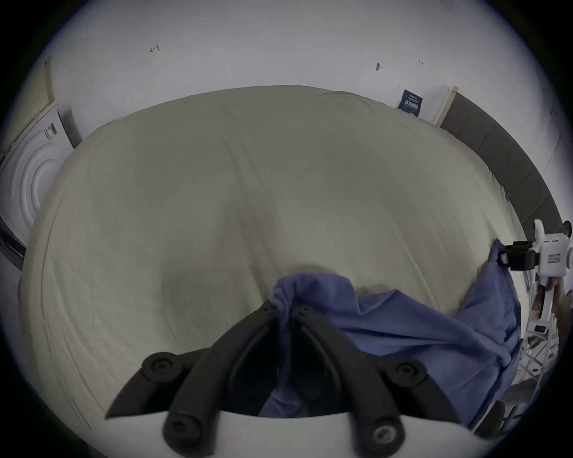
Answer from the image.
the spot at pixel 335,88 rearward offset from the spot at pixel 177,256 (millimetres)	446
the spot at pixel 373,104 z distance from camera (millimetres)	488
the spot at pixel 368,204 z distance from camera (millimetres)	175
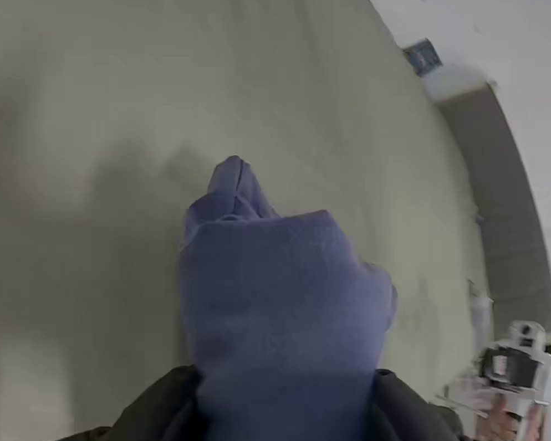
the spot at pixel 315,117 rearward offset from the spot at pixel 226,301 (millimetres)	211
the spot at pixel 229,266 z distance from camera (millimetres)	94
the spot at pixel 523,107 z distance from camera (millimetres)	1372
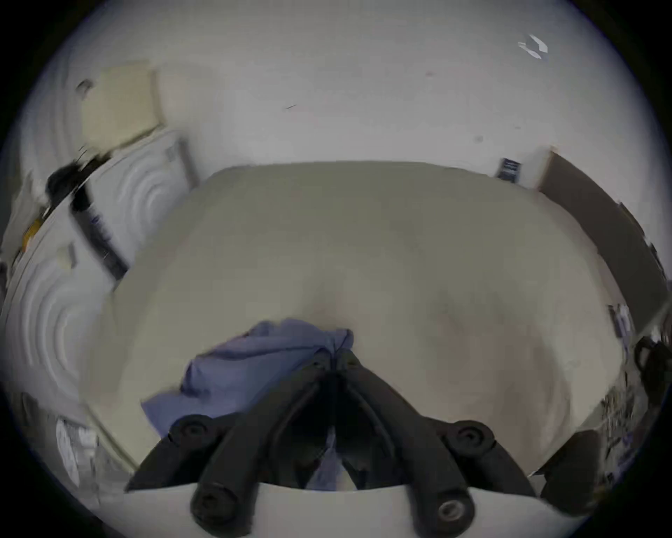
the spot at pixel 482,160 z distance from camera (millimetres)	805
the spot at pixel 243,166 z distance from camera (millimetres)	903
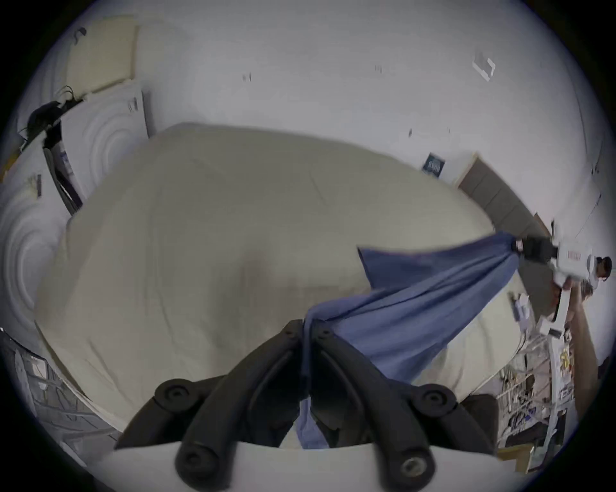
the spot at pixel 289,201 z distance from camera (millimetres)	445
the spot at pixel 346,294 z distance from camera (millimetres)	328
